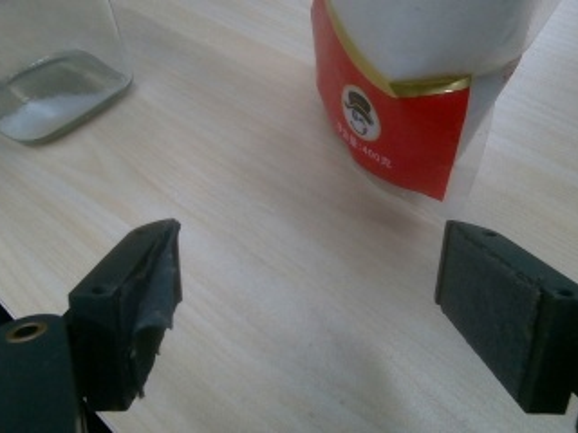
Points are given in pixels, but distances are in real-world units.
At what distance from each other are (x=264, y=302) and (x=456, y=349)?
0.070 meters

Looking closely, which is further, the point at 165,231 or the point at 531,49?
the point at 531,49

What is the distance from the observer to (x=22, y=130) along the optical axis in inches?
6.95

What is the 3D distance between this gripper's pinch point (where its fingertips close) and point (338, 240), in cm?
5.4

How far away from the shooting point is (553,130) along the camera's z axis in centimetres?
20.3

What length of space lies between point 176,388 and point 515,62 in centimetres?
14.8

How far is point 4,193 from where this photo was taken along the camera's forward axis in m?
0.174

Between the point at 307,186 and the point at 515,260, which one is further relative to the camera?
the point at 307,186

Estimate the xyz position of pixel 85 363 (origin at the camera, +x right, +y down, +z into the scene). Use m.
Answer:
(-0.034, 0.024, 0.063)

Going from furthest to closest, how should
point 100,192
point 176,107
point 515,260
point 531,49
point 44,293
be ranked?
point 531,49 > point 176,107 > point 100,192 > point 44,293 > point 515,260

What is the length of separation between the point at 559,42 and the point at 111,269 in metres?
0.292

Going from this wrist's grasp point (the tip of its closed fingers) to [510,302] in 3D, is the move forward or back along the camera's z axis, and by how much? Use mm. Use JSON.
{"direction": "back", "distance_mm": 38}

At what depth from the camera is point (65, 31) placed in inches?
6.42

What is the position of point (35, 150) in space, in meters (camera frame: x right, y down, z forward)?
(-0.127, -0.033, 0.189)

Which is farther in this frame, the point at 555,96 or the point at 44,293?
the point at 555,96

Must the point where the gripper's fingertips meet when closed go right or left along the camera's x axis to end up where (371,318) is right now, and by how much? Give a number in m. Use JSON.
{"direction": "right", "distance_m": 0.026}

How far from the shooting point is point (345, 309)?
0.147m

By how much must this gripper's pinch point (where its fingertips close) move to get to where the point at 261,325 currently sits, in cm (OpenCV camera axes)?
(-1.4, 3.3, 3.0)

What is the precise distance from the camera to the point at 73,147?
0.626 ft

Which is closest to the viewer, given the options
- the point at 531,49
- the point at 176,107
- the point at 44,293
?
the point at 44,293

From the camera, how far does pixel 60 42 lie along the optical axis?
16.4cm

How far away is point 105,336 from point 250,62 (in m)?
0.203

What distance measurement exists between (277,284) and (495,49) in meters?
0.104

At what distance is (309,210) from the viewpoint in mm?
172

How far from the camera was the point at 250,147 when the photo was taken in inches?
7.59

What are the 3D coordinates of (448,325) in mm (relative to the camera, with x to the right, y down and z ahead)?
(58, 40, 144)

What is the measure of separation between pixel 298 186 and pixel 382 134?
0.047m
